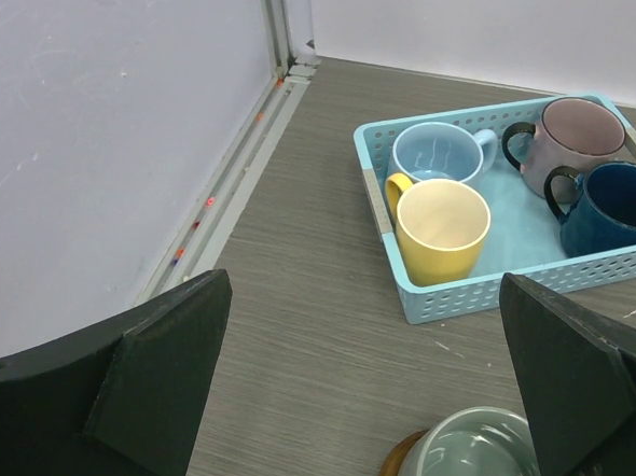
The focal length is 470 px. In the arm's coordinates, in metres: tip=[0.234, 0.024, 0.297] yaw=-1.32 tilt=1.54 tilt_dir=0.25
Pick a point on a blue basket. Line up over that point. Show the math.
Blue basket: at (522, 250)
Spot straight below the gripper: (365, 467)
Error right in the image ≈ 0.166 m
Error up in the image ≈ 0.209 m
Image right, in the arm's axes = (cos(yaw), sin(yaw)) = (cos(-1.32), sin(-1.32)) = (0.248, -0.969)
Image up, in the arm's axes = (-sin(yaw), cos(yaw)) = (0.969, 0.248)
Move = error right × image right + error up × image up = 0.166 × (0.248, -0.969) + 0.209 × (0.969, 0.248) = (0.244, -0.109) m
Target = tip + move = (0.234, 0.024) + (0.244, -0.109) = (0.478, -0.085) m
Distance to move = √(0.244² + (-0.109)²) = 0.267 m
Lined up before moving (within 0.02 m)? 0.267 ≥ 0.02, so no
